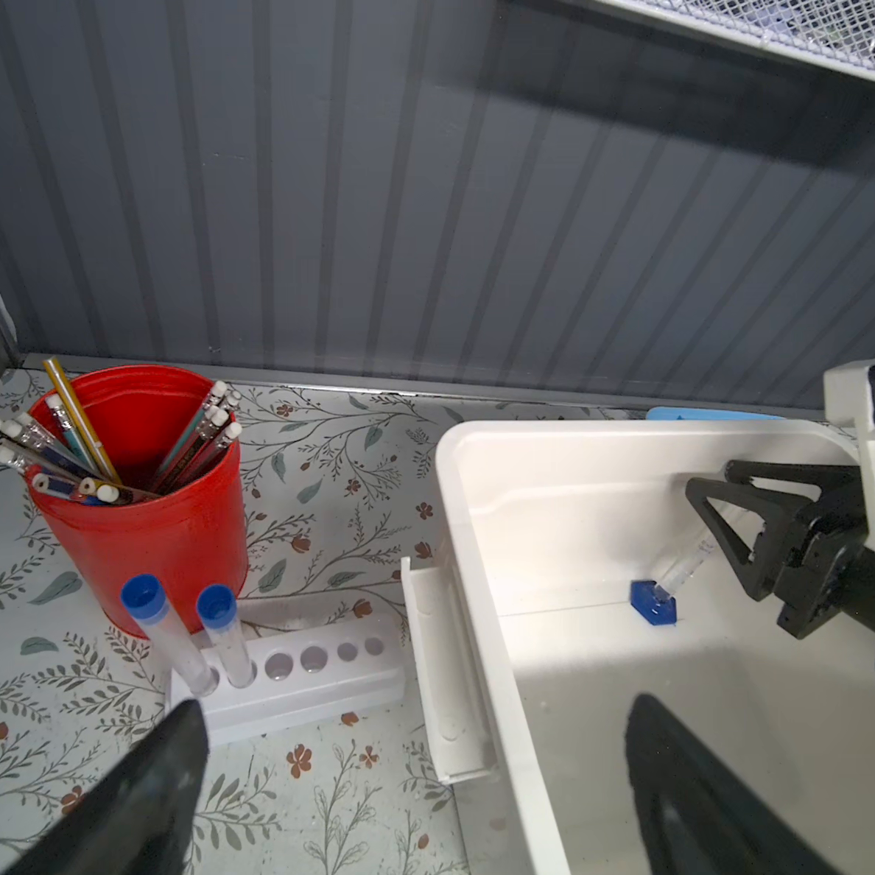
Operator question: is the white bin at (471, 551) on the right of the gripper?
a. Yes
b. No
a
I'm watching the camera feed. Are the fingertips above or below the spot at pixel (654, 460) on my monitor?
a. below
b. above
a
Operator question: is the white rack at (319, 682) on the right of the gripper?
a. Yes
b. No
b
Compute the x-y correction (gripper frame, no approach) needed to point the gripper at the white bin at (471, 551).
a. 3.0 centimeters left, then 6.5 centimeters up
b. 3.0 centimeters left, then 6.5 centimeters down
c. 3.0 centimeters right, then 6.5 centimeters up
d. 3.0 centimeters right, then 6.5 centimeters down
d
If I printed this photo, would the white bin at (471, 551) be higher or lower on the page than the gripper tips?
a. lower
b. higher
b
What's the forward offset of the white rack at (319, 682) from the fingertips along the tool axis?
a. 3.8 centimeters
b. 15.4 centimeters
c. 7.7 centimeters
b
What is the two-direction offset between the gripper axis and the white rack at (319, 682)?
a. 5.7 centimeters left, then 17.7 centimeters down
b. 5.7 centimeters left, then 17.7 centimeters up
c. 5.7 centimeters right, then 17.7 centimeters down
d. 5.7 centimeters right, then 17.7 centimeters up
a
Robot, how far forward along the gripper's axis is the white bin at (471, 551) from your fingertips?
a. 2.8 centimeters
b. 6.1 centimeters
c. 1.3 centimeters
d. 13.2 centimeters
d
